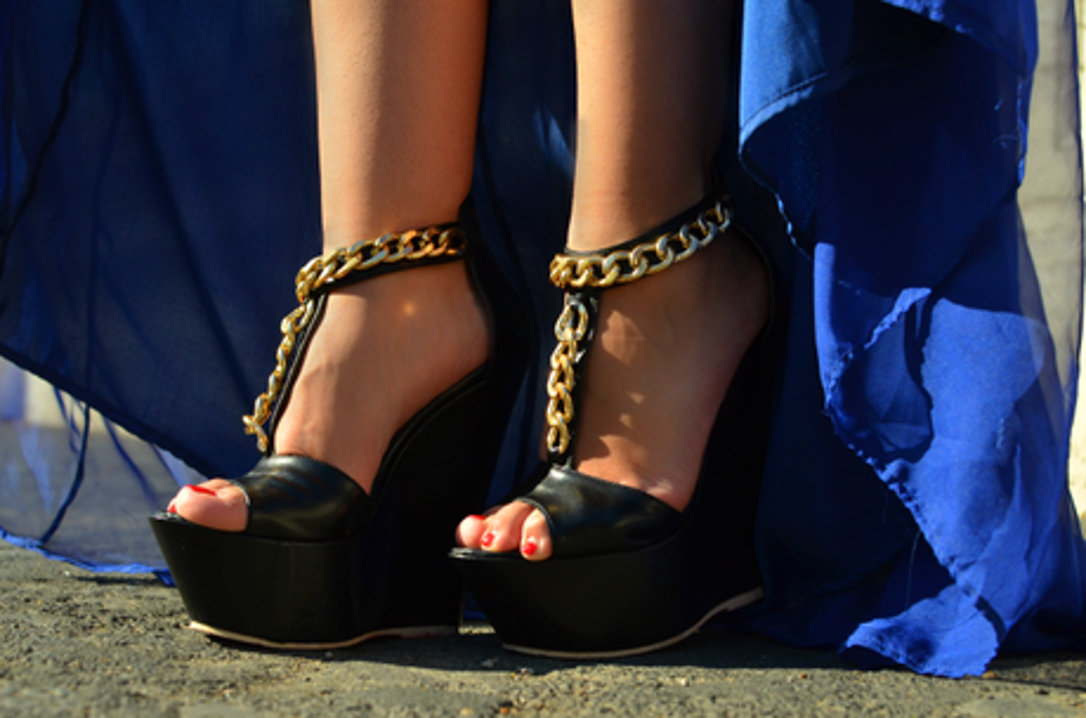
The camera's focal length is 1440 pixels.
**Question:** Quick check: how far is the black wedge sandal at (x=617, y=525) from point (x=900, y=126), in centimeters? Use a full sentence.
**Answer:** A straight line from the black wedge sandal at (x=617, y=525) to point (x=900, y=126) would be 23.7cm long.

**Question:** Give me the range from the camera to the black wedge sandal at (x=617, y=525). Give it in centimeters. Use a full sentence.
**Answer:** In this image, the depth of the black wedge sandal at (x=617, y=525) is roughly 65.6cm.

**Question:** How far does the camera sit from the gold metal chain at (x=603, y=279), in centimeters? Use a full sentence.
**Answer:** The gold metal chain at (x=603, y=279) has a depth from the camera of 70.4cm.

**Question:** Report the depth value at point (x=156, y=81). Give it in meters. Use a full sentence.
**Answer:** From the viewpoint of this photo, point (x=156, y=81) is 0.927m away.

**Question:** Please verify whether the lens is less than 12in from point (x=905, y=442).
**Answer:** No.

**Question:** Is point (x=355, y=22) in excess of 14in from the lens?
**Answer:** Yes.

